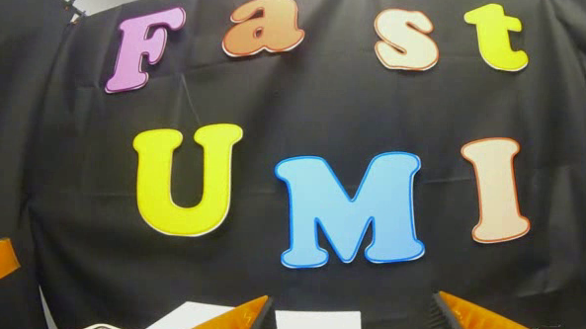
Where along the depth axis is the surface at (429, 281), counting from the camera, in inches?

Maybe 26.6 inches.

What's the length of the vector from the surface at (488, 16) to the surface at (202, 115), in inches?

It comes to 35.7 inches.

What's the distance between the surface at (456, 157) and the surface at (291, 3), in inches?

roughly 26.5 inches

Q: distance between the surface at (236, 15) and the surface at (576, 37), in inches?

41.5 inches

